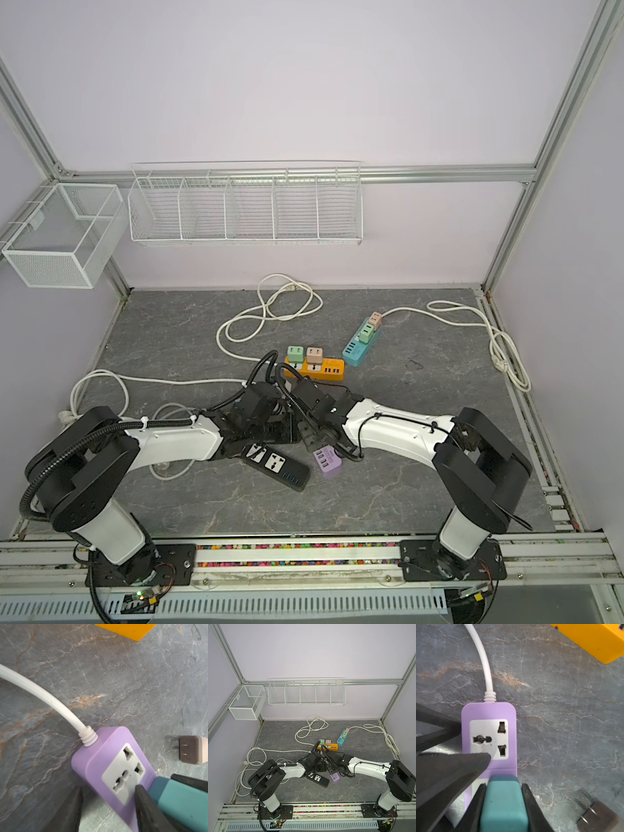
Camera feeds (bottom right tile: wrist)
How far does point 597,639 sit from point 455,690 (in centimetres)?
15.5

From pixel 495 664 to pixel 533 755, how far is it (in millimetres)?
106

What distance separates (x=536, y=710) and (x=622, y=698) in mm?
103

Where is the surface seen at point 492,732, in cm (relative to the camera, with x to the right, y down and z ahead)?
(-2.5, 0.3, 10.1)

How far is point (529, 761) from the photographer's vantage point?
141 millimetres

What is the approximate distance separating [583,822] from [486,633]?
0.230m

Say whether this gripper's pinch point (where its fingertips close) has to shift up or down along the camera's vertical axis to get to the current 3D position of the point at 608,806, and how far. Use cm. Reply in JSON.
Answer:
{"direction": "down", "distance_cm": 4.1}

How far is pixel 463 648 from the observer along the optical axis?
0.120m

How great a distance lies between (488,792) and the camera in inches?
3.11

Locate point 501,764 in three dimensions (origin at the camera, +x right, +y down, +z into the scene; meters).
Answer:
(-0.017, 0.031, 0.104)

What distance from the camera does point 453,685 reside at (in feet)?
0.395

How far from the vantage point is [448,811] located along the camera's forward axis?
0.420 ft

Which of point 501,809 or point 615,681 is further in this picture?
point 615,681

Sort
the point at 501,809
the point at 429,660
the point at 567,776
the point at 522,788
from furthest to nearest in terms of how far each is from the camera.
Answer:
the point at 567,776
the point at 429,660
the point at 522,788
the point at 501,809

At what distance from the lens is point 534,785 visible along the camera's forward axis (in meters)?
0.144

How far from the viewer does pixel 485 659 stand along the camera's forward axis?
0.115m

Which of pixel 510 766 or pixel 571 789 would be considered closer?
pixel 510 766

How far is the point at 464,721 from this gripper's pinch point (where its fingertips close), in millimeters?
62

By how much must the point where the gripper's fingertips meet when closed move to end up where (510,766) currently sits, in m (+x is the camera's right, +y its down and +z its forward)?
(0.007, -0.015, 0.011)

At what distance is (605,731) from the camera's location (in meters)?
0.155

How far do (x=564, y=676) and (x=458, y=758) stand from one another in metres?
0.137

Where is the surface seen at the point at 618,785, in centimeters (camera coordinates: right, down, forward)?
(11.7, 6.5, 16.3)

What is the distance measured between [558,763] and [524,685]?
0.306ft

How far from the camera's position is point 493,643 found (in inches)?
4.94

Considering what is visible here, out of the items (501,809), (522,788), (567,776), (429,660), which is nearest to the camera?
(501,809)

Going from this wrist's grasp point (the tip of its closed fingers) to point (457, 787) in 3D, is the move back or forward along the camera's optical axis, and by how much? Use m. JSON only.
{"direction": "back", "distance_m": 0.018}

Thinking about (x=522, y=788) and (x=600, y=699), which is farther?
(x=600, y=699)
